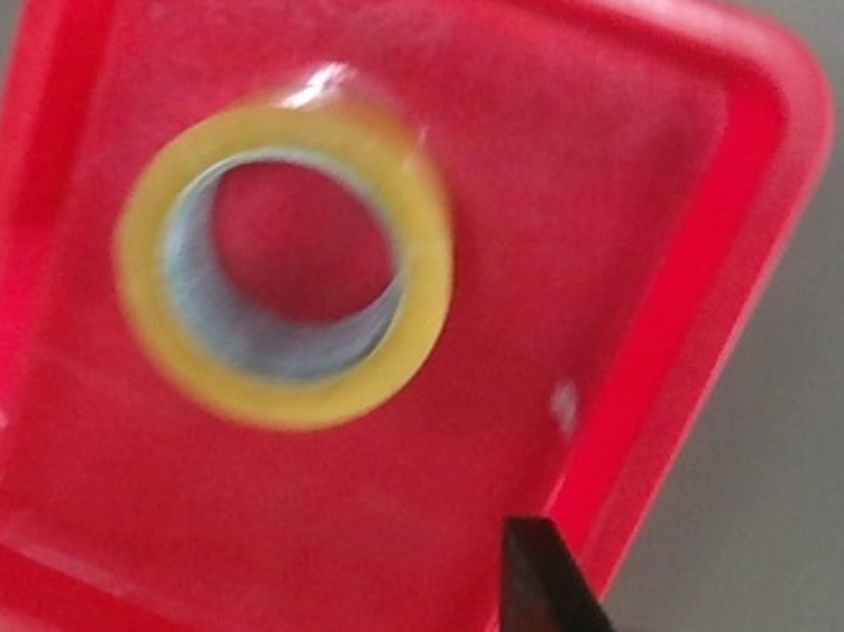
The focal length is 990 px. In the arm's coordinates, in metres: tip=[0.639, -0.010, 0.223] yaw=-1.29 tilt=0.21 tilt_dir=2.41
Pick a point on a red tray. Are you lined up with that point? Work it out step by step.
Red tray: pixel (282, 584)
Going straight down, the gripper lands at: (352, 209)
Error right in the image ≈ -0.029 m
Error up in the image ≈ -0.164 m
Image right, in the arm's axes = (cos(yaw), sin(yaw)) = (cos(-1.29), sin(-1.29)) = (0.277, -0.961)
Image up, in the arm's axes = (-sin(yaw), cos(yaw)) = (0.961, 0.277)
Move = error right × image right + error up × image up = -0.029 × (0.277, -0.961) + (-0.164) × (0.961, 0.277) = (-0.166, -0.018) m
New position = tip + move = (0.639, -0.010) + (-0.166, -0.018) = (0.473, -0.028) m
Length of the move = √((-0.166)² + (-0.018)²) = 0.167 m
Lined up (within 0.02 m)? 0.167 ≥ 0.02, so no
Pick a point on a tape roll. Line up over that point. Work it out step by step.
Tape roll: pixel (274, 372)
Going straight down, the gripper lands at: (352, 209)
Error right in the image ≈ -0.022 m
Error up in the image ≈ -0.049 m
Image right, in the arm's axes = (cos(yaw), sin(yaw)) = (cos(-1.29), sin(-1.29)) = (0.277, -0.961)
Image up, in the arm's axes = (-sin(yaw), cos(yaw)) = (0.961, 0.277)
Move = error right × image right + error up × image up = -0.022 × (0.277, -0.961) + (-0.049) × (0.961, 0.277) = (-0.053, 0.008) m
New position = tip + move = (0.639, -0.010) + (-0.053, 0.008) = (0.586, -0.002) m
Length of the move = √((-0.053)² + 0.008²) = 0.054 m
Lined up before moving (within 0.02 m)? 0.054 ≥ 0.02, so no
